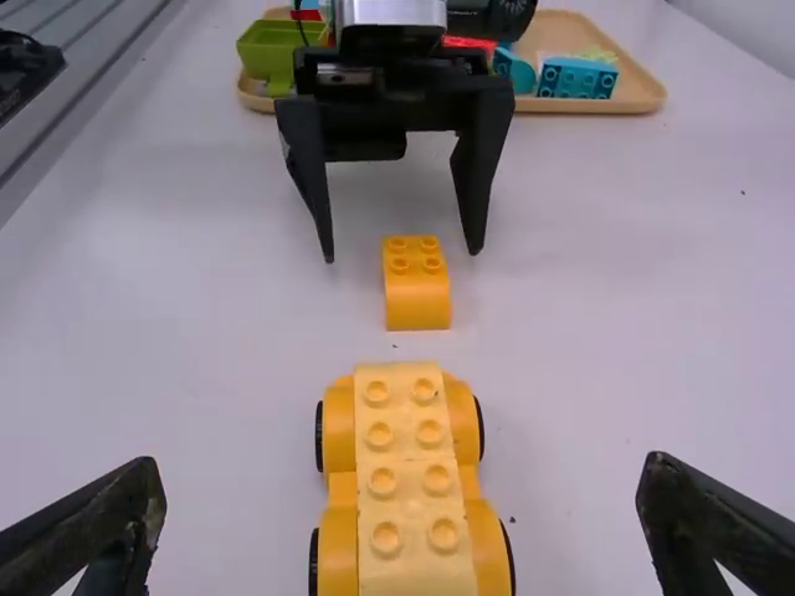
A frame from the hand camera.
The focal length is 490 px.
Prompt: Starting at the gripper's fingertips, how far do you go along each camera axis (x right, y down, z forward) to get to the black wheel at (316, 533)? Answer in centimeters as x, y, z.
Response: -2.7, 3.7, 5.7

